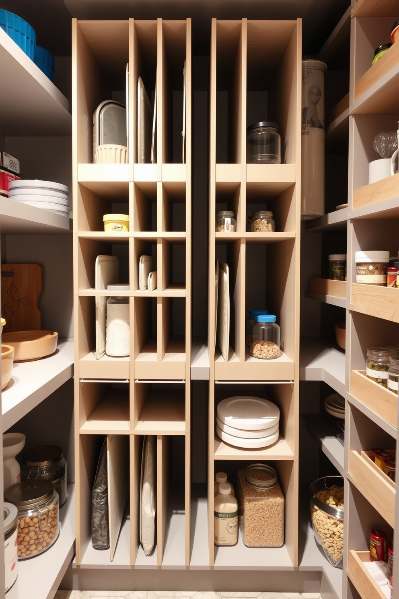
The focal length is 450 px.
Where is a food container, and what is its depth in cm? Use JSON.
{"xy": [328, 517], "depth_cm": 129.0}
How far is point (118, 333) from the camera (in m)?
1.295
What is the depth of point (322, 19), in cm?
136.7
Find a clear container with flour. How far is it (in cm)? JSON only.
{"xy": [117, 323], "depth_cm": 129.7}
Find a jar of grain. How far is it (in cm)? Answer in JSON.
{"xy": [260, 506], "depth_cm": 133.5}
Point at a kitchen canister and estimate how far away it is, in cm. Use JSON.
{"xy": [313, 139], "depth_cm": 134.0}
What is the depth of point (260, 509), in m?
1.335
